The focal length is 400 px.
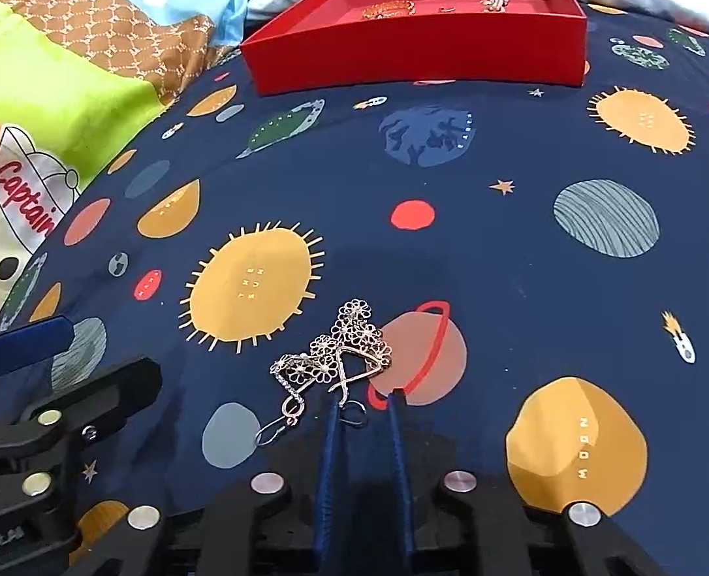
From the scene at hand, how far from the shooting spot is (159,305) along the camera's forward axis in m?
0.18

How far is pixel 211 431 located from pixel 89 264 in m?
0.16

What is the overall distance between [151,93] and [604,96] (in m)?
0.42

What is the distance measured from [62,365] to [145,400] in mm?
106

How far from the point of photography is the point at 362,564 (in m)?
0.10

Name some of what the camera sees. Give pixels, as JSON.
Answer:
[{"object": "silver filigree flower necklace", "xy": [345, 347]}]

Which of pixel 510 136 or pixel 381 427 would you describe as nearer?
pixel 381 427

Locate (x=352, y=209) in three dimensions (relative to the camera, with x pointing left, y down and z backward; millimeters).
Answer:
(1, -37, -186)

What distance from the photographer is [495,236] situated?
158 mm

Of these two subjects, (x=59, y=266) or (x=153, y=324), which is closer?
(x=153, y=324)

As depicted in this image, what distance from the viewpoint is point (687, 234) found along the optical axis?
0.432 ft

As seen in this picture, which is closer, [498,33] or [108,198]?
[498,33]

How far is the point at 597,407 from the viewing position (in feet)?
0.35

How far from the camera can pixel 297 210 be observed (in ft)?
0.64

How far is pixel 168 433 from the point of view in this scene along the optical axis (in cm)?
14.1

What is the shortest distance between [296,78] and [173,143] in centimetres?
11.2

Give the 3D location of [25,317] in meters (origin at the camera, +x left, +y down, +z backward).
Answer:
(0.236, 0.018, -0.218)

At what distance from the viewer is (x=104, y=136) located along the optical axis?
0.33 m
